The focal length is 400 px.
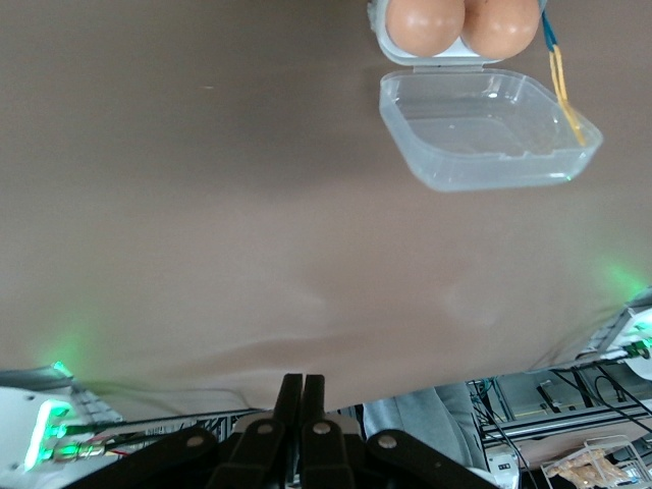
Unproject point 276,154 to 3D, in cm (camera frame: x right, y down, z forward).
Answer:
(-4.4, -7.9, 32.9)

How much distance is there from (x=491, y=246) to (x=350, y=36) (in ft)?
1.024

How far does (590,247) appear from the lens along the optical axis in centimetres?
51.6

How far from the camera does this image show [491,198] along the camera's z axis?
1.354ft

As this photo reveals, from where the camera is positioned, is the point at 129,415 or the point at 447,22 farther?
the point at 129,415

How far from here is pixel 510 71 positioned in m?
0.293

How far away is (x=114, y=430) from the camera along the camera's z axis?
67.7cm

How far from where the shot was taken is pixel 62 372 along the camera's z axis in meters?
0.525

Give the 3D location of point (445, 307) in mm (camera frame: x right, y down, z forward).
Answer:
(168, 84, 569)

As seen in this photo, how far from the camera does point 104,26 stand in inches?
9.40

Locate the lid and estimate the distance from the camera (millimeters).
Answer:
(489, 127), 275 millimeters

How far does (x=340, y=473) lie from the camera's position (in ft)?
0.296

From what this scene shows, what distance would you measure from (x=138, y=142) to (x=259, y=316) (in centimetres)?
27.0

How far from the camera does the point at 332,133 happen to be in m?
0.322

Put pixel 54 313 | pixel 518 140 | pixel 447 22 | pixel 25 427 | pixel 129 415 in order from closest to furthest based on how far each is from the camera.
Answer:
1. pixel 447 22
2. pixel 518 140
3. pixel 54 313
4. pixel 25 427
5. pixel 129 415

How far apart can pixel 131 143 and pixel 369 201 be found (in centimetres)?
21.1

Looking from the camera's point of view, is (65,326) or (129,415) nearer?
(65,326)

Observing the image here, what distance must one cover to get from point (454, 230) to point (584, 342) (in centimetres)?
53.2
